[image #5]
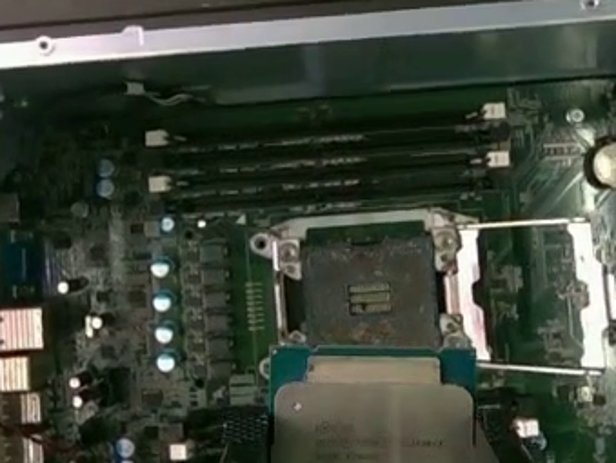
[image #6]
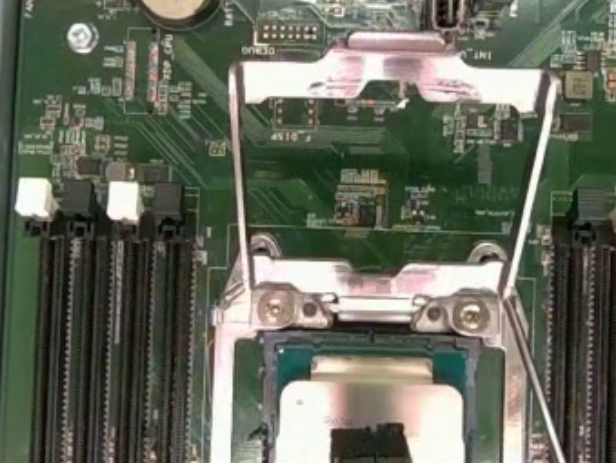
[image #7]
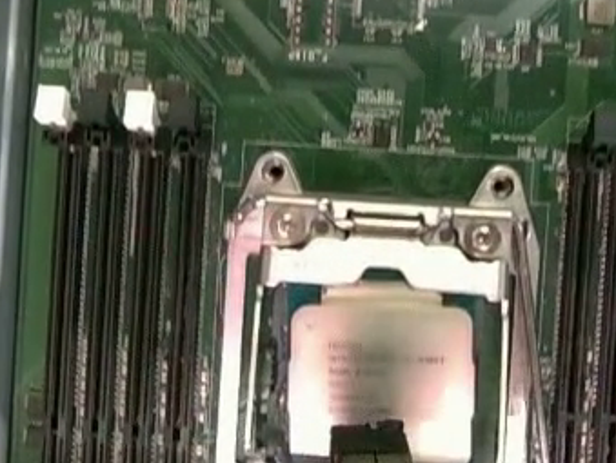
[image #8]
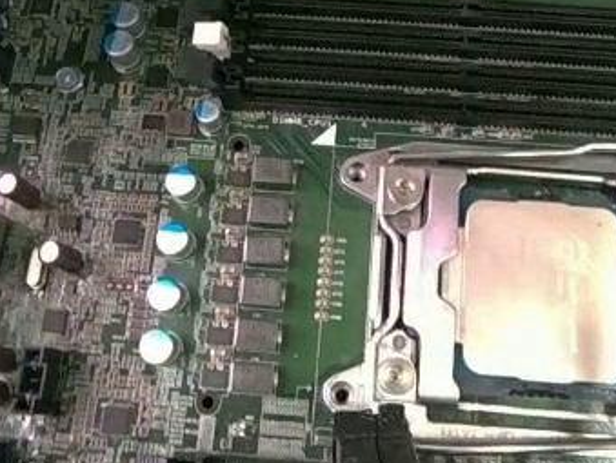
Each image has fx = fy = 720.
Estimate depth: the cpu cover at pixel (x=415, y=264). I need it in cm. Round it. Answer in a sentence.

The camera is 18 centimeters from the cpu cover at pixel (x=415, y=264).

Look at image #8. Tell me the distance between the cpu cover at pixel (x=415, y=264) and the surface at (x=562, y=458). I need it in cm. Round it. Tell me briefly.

approx 6 centimeters

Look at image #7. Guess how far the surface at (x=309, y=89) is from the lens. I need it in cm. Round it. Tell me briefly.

About 18 centimeters from the camera.

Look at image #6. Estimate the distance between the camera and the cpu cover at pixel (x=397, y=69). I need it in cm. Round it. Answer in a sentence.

That's 13 centimeters.

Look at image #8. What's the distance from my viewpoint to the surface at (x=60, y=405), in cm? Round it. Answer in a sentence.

The camera is 18 centimeters from the surface at (x=60, y=405).

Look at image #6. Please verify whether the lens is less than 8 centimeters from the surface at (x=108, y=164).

no

